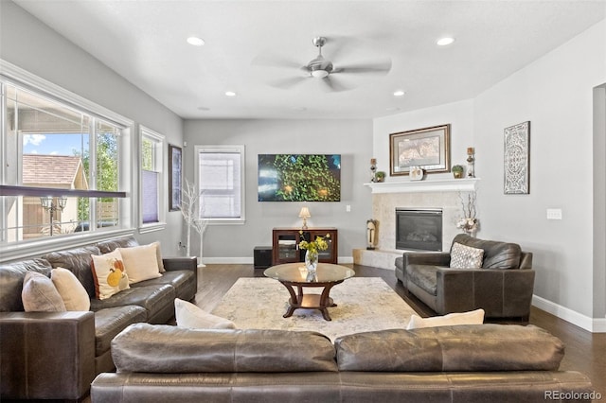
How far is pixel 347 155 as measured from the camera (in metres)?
6.64

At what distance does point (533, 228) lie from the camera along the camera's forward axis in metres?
3.94

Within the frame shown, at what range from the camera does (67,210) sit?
3.51 m

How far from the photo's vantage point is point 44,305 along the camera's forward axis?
7.14 feet

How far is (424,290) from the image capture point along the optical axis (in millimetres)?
3852

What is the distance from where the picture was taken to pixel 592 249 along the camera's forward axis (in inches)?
126

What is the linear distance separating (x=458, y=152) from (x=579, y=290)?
9.20ft

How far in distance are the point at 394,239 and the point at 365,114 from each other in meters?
2.49

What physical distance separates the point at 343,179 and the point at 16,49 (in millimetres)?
5152

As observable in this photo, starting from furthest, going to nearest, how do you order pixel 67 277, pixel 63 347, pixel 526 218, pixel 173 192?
pixel 173 192
pixel 526 218
pixel 67 277
pixel 63 347

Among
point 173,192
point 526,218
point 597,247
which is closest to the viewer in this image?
point 597,247

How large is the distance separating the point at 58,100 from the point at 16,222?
1.25 meters

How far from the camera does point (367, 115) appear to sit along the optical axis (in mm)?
6340

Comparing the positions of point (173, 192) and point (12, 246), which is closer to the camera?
point (12, 246)

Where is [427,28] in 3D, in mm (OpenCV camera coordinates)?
(1174, -1629, 3045)

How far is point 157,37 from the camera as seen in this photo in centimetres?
319

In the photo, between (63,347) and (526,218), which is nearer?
(63,347)

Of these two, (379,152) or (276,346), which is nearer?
(276,346)

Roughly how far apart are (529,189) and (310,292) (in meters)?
3.08

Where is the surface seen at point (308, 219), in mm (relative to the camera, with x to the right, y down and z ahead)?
(107, 360, 6637)

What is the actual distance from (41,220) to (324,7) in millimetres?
3300

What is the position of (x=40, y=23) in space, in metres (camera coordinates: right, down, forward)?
(-2.37, -1.61, 2.92)

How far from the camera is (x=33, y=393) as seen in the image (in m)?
2.03
